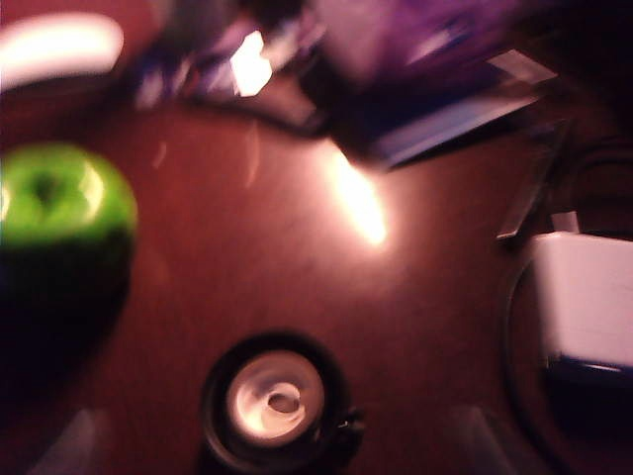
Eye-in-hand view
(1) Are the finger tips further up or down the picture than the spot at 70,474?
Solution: Up
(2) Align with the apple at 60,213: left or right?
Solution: Left
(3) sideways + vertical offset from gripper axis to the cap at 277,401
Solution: 0.4 inches left, 3.0 inches down
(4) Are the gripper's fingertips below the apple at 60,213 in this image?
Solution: Yes
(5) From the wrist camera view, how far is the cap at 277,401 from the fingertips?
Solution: 3.9 inches
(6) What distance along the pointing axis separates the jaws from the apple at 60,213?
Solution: 4.7 inches
